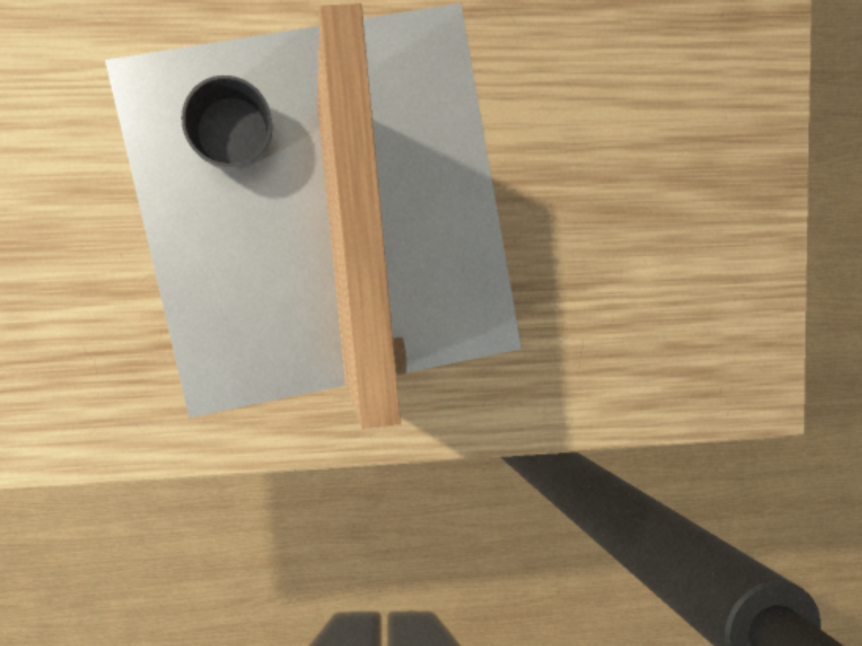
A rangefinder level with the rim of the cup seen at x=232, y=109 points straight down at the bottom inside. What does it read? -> 4.0cm
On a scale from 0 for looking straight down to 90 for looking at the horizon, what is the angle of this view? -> 9°
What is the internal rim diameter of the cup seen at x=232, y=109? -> 5.8cm
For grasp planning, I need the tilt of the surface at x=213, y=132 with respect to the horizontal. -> 0°
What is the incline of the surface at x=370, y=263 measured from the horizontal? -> 0°
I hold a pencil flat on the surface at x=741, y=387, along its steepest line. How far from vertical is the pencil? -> 90°
